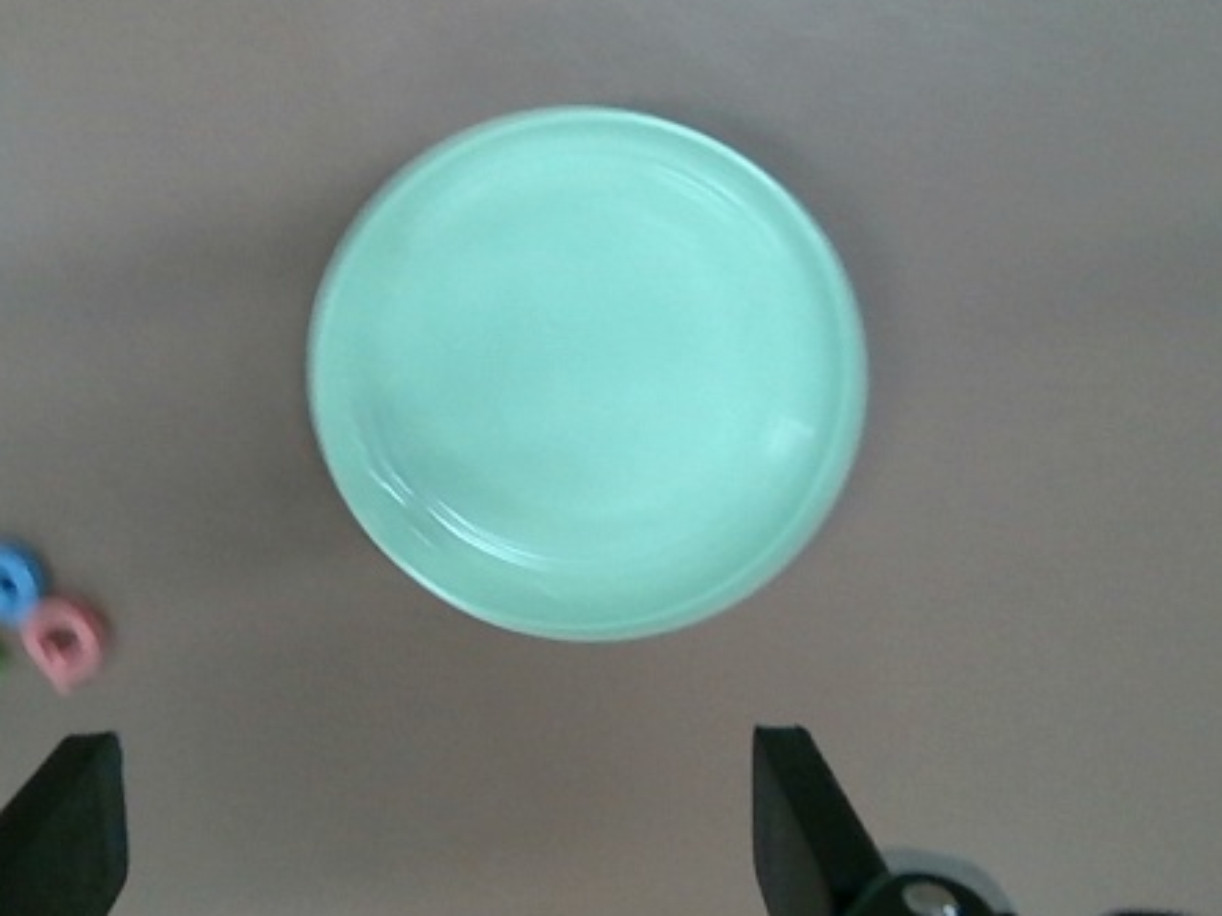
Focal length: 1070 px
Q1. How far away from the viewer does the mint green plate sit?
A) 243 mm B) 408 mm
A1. B)

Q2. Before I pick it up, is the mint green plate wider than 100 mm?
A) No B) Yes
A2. B)

